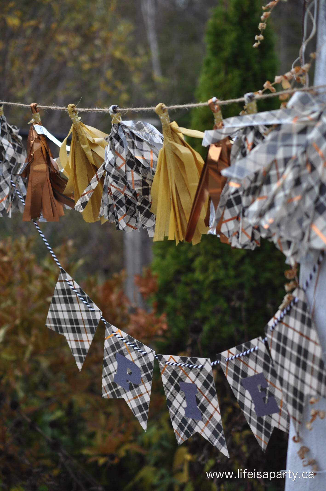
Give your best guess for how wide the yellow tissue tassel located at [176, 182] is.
roughly 9cm

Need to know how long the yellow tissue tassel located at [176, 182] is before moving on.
roughly 26cm

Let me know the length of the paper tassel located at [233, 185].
roughly 26cm

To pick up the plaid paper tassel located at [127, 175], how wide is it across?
roughly 11cm

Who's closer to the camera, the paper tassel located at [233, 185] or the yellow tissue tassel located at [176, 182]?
the paper tassel

